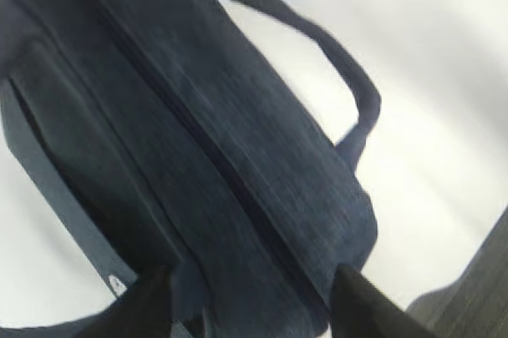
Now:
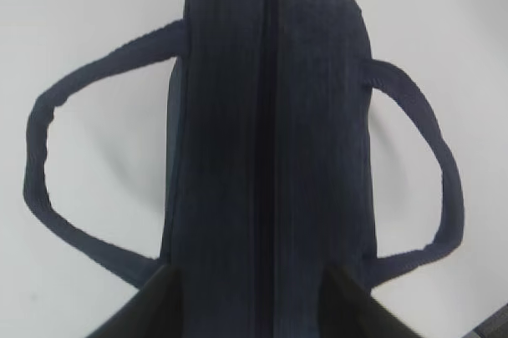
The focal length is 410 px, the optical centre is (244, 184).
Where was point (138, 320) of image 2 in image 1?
on the gripper
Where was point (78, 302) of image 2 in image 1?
out of view
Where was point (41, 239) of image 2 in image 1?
out of view
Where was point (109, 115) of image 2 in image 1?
out of view
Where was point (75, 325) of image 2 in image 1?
out of view
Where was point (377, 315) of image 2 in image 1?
on the gripper
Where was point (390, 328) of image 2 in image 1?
on the gripper
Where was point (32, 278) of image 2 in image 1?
out of view
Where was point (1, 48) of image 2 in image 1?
out of view
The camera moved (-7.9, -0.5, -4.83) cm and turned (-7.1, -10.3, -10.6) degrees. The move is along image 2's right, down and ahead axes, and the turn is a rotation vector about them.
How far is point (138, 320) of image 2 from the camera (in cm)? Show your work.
Same point in image 1: it moves with the camera, so can't triangulate
Depth by eye ≈ 8.8 cm
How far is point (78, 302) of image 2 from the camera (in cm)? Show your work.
Same point in image 1: out of view, so can't triangulate
Depth by eye ≈ 38.9 cm
